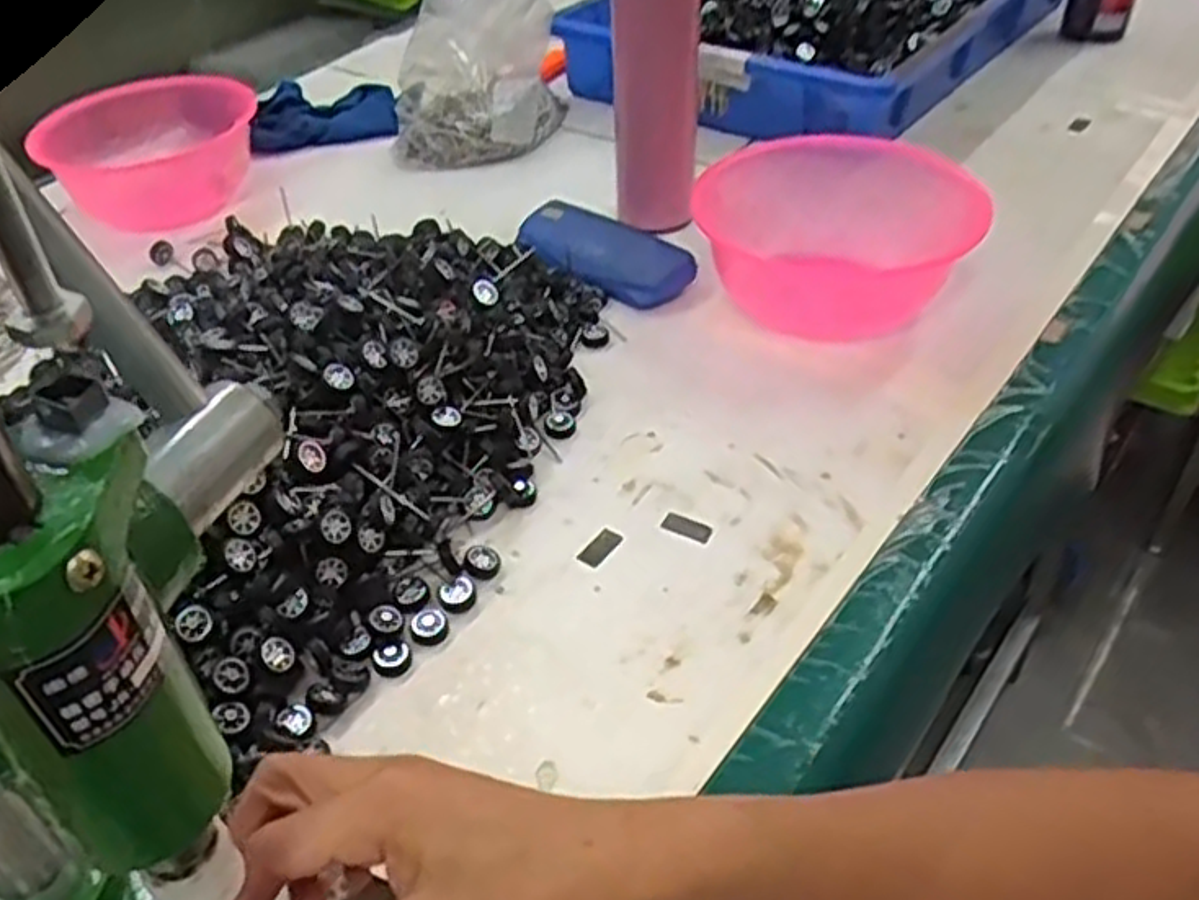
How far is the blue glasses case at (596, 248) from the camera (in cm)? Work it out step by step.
Opposite edges: (523, 220), (685, 290)
True span ~ 13.6 cm
Span in the image = sqrt((685 - 523)**2 + (290 - 220)**2) = 176 px
Focal length ~ 1000 px
Depth = focal length * true span / span in the image = 1000 * 13.6 / 176 = 77.3 cm
